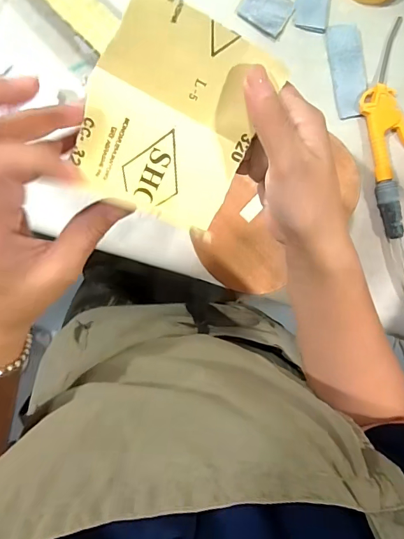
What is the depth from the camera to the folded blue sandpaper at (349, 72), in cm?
51.2
